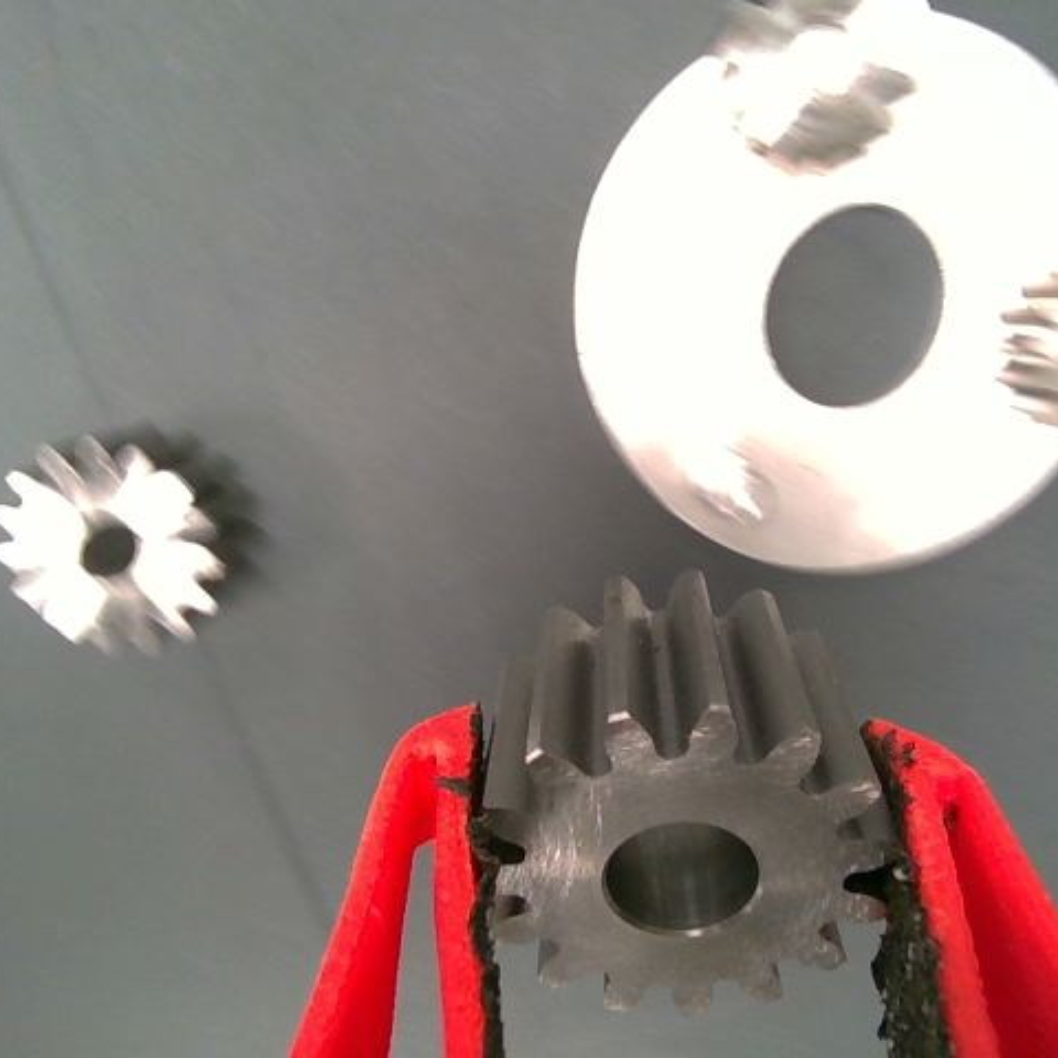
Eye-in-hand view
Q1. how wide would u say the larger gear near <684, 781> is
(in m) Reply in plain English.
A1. Width-wise, the larger gear near <684, 781> comes in at 0.035 m.

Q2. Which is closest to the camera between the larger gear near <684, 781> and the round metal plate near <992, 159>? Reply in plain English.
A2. Checking the larger gear near <684, 781> against the round metal plate near <992, 159>, the one with less depth is the larger gear.

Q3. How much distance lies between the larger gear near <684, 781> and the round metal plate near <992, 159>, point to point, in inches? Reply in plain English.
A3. The distance of the larger gear near <684, 781> from the round metal plate near <992, 159> is about 7.9 in.

